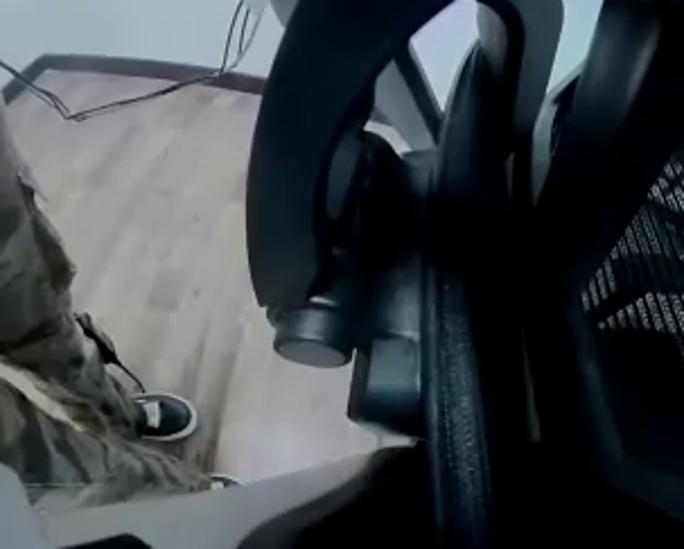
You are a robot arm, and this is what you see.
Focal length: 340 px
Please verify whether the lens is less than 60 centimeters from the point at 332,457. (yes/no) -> no
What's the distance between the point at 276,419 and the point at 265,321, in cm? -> 27.6 centimeters
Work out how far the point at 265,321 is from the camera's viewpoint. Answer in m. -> 1.032 meters
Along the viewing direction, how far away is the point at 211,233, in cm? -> 117.6 centimeters
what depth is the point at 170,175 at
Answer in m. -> 1.298 meters
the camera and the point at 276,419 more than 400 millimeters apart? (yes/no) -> yes
